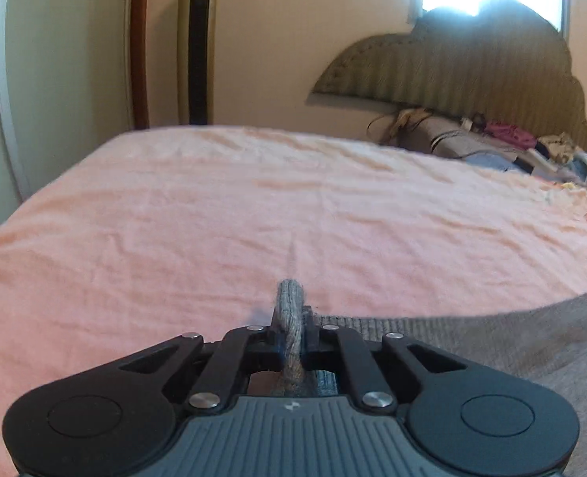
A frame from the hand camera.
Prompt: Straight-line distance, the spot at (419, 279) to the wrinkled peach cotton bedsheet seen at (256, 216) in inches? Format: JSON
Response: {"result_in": 6.2}

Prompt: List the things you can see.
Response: Black gripper, grey cloth, pink sheet, curved brownish-grey panel, wall, background clutter.

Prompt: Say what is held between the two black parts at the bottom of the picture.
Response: It is a bunched-up piece of grey fabric.

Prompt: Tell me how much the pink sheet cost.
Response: Can't tell from the photo.

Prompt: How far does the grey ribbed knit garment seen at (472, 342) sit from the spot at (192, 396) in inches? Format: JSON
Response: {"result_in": 7.4}

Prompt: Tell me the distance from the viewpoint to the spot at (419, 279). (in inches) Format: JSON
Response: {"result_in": 9.1}

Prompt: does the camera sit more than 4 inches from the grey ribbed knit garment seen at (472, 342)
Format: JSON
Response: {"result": true}

